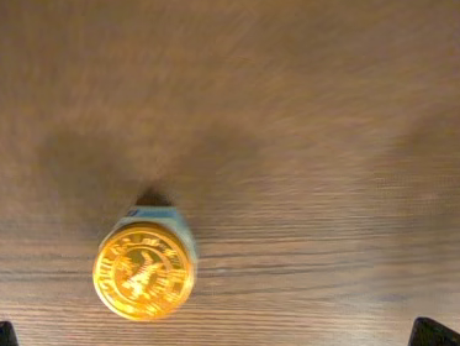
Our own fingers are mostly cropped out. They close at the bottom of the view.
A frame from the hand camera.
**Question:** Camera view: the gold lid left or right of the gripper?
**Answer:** left

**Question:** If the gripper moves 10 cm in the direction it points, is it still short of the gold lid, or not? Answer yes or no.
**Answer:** no

